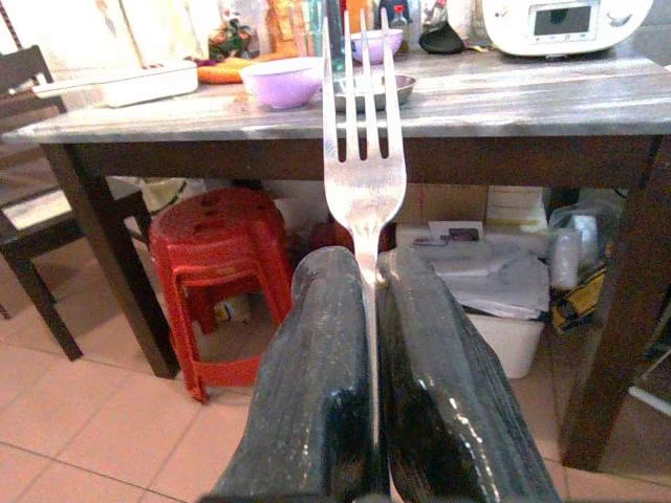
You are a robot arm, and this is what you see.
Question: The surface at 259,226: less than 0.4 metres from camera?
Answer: No

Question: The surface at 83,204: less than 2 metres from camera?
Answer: Yes

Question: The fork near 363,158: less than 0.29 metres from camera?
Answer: Yes

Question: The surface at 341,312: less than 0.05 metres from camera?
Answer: No

